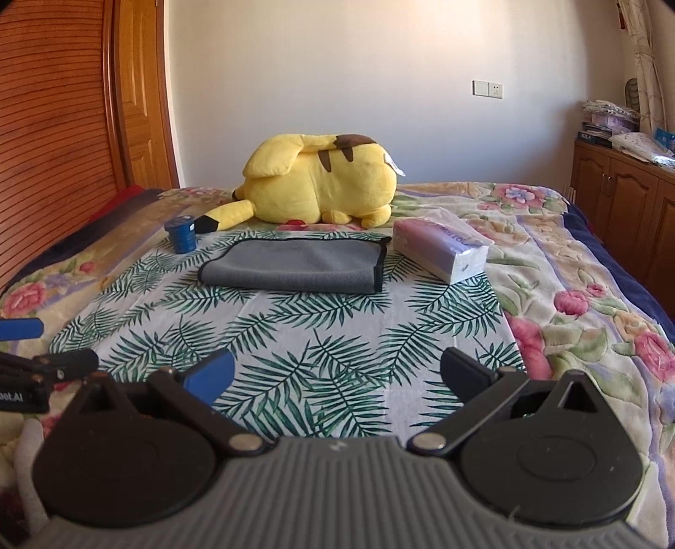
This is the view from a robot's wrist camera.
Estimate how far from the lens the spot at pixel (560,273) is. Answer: Roughly 50.1 cm.
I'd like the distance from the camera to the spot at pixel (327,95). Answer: It's 145.8 cm away.
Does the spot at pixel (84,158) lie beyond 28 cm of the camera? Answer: Yep.
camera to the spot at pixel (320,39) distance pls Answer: About 129.7 cm from the camera.
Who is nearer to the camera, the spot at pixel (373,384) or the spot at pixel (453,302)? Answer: The spot at pixel (373,384), by the look of it.
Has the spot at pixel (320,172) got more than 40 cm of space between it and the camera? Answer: Yep.
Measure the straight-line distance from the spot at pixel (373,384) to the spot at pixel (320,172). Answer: About 53.8 cm apart.
